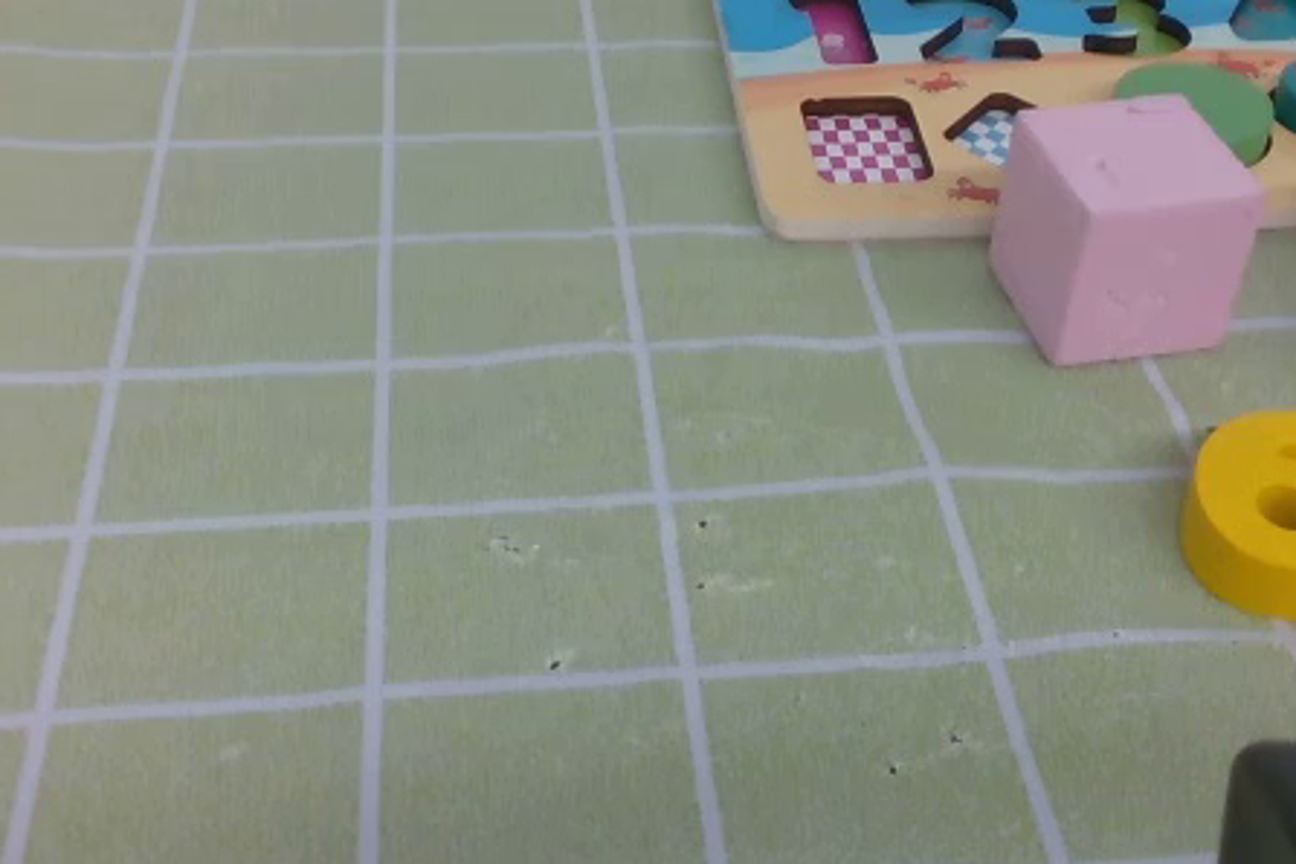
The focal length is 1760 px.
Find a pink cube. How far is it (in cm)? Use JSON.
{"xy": [1126, 230], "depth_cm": 31.2}
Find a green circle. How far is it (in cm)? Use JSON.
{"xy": [1227, 100], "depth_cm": 38.7}
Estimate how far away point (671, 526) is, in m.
0.296
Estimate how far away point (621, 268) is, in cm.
35.2
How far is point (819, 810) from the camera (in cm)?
25.2
